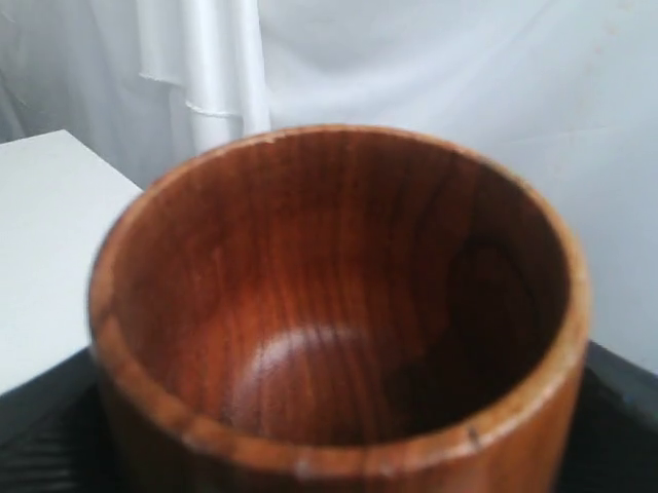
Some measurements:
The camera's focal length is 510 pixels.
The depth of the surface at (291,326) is 12.4 centimeters.
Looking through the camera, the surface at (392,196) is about 11.2 centimeters away.
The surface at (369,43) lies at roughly 58.4 centimeters from the camera.
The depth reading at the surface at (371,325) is 12.4 centimeters.
